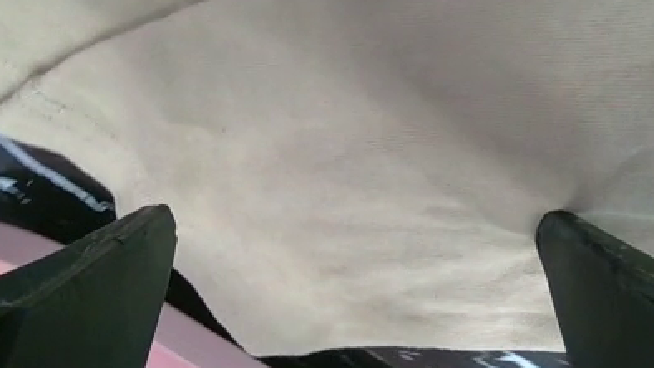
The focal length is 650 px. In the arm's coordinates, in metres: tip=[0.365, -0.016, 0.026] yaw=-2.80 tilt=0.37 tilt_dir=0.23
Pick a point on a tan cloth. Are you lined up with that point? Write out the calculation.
Tan cloth: pixel (369, 2)
Going straight down, the gripper lands at: (375, 187)
Error right in the picture ≈ -0.003 m
Error up in the picture ≈ 0.051 m
Picture right, in the arm's axes = (cos(yaw), sin(yaw)) = (cos(-2.80), sin(-2.80)) = (-0.942, -0.335)
Picture up, in the arm's axes = (-sin(yaw), cos(yaw)) = (0.335, -0.942)
Move = error right * picture right + error up * picture up = -0.003 * (-0.942, -0.335) + 0.051 * (0.335, -0.942) = (0.020, -0.047) m
New position = tip + move = (0.365, -0.016) + (0.020, -0.047) = (0.385, -0.063) m
Distance to move = sqrt(0.020^2 + (-0.047)^2) = 0.051 m
Lined up (within 0.02 m)? 0.051 >= 0.02, so no
